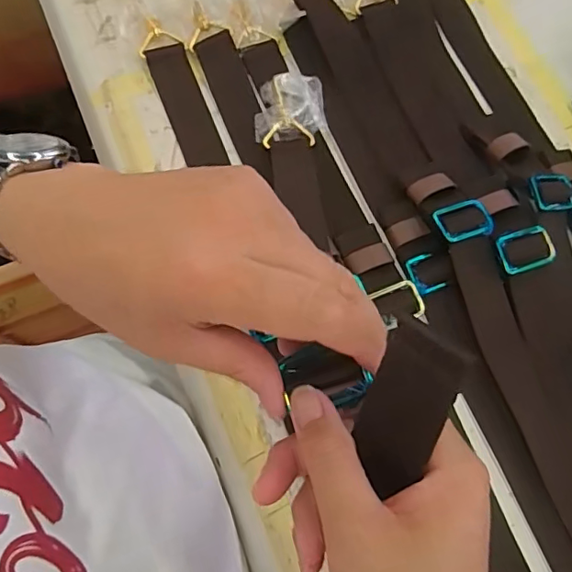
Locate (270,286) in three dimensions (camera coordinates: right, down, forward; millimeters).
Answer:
(-5, 1, 199)

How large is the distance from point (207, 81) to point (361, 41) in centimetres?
14.6

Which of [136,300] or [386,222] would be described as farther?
[386,222]

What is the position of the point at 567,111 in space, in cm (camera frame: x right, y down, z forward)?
(26.3, -16.0, 48.5)

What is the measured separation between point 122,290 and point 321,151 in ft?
0.943

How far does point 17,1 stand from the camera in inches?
41.42

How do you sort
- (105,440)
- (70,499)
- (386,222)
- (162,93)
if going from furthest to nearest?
(162,93) → (386,222) → (105,440) → (70,499)

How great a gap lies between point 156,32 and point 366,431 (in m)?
0.415

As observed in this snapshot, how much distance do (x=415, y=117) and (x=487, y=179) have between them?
0.279 feet

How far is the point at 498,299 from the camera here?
1.317 ft

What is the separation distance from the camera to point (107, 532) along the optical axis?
0.885 ft

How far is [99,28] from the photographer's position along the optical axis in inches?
19.56

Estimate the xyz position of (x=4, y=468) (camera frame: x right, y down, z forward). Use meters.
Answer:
(-0.126, 0.083, 0.237)

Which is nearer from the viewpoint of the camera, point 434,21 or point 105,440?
point 105,440

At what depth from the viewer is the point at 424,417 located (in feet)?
0.655

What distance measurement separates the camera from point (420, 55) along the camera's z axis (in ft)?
1.623

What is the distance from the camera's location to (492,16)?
527 millimetres

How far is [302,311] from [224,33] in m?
0.371

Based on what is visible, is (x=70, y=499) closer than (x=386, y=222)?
Yes

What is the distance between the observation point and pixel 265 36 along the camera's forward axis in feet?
1.626

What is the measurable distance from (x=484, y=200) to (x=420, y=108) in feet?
0.354

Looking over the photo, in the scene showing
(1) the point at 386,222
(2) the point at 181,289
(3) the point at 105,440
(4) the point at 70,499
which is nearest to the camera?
(2) the point at 181,289

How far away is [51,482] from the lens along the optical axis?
25.7 centimetres
